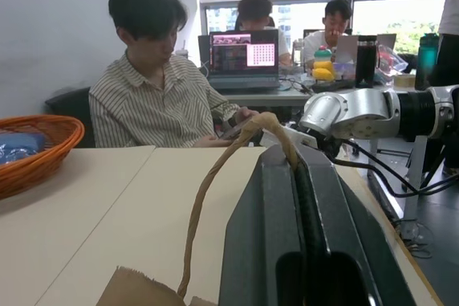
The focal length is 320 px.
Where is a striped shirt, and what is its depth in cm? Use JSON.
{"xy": [134, 113], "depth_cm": 90.2}
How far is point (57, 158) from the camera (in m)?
0.572
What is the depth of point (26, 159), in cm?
50.4
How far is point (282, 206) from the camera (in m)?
0.066
